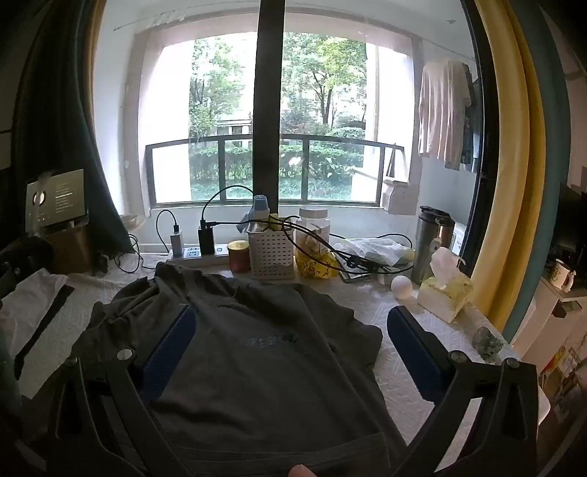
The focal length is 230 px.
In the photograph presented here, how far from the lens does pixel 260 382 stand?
0.833 feet

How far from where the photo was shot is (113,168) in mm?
1429

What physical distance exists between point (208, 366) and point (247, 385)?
66 mm

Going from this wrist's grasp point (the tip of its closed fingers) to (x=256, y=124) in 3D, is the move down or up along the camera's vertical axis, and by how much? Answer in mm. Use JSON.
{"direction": "up", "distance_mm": 331}

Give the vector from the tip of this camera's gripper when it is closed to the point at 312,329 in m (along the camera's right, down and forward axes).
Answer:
(0.029, 0.092, 0.189)

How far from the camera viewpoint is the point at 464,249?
0.722 metres

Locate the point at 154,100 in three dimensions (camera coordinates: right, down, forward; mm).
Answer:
(-1300, -1351, 1526)

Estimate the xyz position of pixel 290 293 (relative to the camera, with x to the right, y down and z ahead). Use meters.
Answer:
(-0.001, 0.084, 0.376)

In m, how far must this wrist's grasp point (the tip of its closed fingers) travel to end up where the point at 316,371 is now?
0.192

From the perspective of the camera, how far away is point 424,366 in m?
0.065

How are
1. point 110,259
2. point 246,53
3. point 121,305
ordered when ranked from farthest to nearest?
point 246,53 > point 110,259 > point 121,305

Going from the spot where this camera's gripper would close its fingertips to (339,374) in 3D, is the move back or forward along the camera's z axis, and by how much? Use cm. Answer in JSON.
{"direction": "forward", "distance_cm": 12.6}

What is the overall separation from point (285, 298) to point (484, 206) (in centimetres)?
82.1

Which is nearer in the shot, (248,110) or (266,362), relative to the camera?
(266,362)

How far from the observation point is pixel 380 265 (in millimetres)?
462

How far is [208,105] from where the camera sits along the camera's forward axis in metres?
1.650

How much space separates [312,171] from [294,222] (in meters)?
1.591

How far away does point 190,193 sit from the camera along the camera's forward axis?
6.439 ft

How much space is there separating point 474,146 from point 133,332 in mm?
1855

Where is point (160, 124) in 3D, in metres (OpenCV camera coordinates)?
(-1.232, -1.110, 1.643)

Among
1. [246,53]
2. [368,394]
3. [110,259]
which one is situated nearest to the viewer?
[368,394]

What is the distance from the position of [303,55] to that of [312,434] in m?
2.346

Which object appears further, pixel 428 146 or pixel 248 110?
pixel 248 110

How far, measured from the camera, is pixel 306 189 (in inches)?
79.85

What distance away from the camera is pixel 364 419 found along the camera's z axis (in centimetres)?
19.1

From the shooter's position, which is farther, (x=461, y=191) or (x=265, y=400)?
(x=461, y=191)

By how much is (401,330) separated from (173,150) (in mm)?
2222
